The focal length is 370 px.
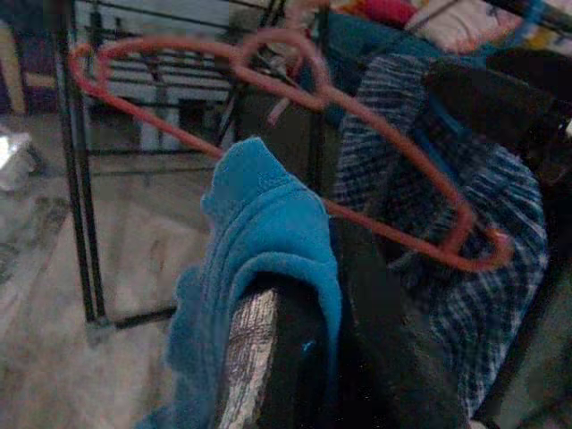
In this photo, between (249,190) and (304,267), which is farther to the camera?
(249,190)

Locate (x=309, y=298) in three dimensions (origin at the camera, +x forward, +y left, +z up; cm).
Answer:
(6.0, -0.3, -1.4)

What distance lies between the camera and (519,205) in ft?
1.066

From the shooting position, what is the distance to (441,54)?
2.821ft

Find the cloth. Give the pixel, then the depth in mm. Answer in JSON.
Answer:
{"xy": [268, 223], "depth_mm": 75}

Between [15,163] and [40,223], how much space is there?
0.169 metres

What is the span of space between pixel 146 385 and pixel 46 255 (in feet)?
1.430

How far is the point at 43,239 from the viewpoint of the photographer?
3.056 ft

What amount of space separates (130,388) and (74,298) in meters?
0.263

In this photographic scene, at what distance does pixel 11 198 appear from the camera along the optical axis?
1007 mm

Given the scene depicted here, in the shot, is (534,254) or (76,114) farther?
(76,114)

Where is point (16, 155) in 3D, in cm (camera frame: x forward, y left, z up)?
(90.7, 69.0, 14.7)

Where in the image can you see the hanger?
[375, 119]

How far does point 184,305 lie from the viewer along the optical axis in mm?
125

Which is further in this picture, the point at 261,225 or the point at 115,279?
the point at 115,279

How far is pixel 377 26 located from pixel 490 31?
0.881 feet

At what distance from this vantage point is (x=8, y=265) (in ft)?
2.781

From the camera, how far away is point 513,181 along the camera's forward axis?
33.0cm

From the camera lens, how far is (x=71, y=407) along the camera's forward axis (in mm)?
662
